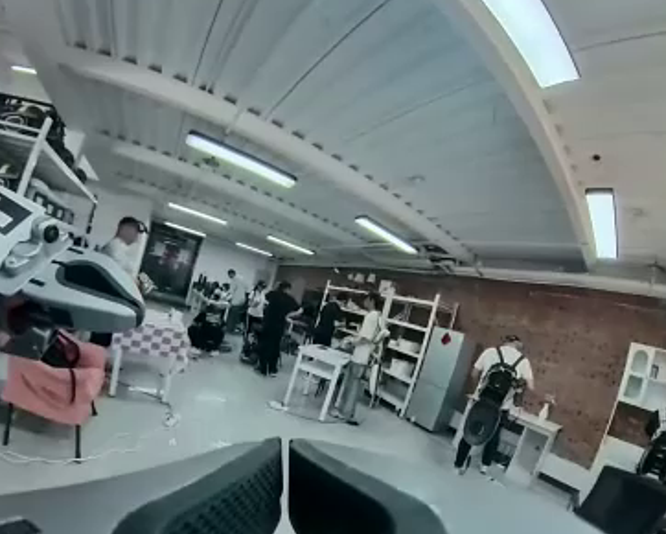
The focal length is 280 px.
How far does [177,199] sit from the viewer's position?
6.14 meters

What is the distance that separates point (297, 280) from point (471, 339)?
486.8 cm

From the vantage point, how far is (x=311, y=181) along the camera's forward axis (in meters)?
4.48

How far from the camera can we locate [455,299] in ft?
18.83

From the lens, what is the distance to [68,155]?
7.123 ft

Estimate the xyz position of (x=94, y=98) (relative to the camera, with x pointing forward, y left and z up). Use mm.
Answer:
(2661, 3083, 2441)

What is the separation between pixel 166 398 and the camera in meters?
2.64

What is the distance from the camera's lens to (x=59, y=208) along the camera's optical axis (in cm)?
235.9

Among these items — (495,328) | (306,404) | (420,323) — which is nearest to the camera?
(306,404)

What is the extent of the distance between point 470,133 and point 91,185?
8.35 meters

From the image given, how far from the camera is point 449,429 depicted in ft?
15.42

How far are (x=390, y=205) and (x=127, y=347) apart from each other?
3983mm

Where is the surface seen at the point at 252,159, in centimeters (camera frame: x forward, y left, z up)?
(316.4, 92.5, 131.7)

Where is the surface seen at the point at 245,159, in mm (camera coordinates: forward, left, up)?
(3129, 1006, 1312)

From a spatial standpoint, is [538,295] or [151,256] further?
[151,256]

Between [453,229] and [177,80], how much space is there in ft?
15.20

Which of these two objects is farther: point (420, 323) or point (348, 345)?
point (420, 323)

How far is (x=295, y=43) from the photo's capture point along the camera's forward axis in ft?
6.29

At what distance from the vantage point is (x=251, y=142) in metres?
3.61

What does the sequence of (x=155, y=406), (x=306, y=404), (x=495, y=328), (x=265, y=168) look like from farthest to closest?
(x=495, y=328) > (x=306, y=404) > (x=265, y=168) > (x=155, y=406)

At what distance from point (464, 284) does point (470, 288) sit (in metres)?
0.15

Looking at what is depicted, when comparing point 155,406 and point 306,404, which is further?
point 306,404

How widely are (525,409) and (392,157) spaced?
4424 mm
